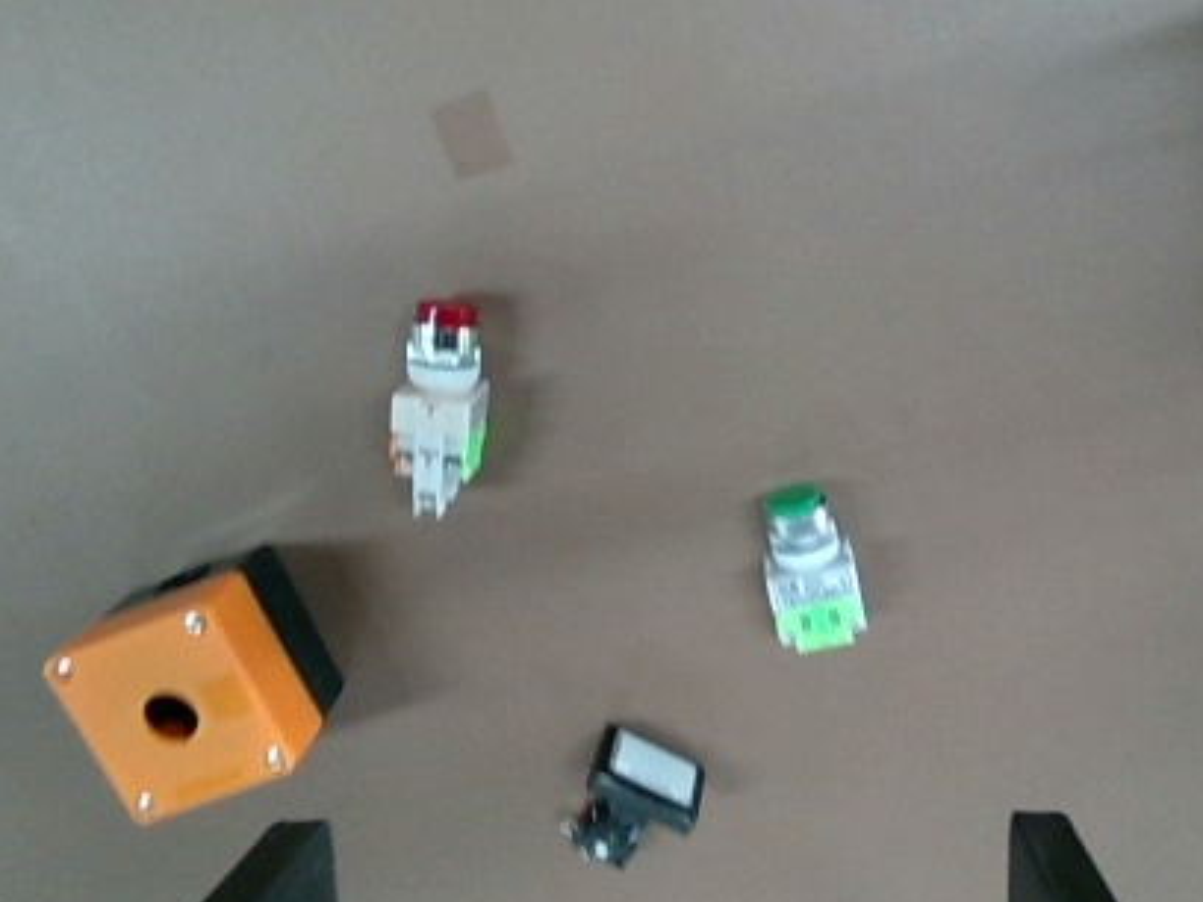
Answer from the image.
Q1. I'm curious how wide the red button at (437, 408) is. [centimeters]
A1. 3.7 centimeters

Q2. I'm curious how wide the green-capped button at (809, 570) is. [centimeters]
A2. 3.7 centimeters

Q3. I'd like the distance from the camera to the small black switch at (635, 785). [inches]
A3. 19.2 inches

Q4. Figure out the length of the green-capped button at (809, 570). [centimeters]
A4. 6.9 centimeters

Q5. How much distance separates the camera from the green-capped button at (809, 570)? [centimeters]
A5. 46.7 centimeters

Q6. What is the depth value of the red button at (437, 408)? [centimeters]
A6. 43.8 centimeters

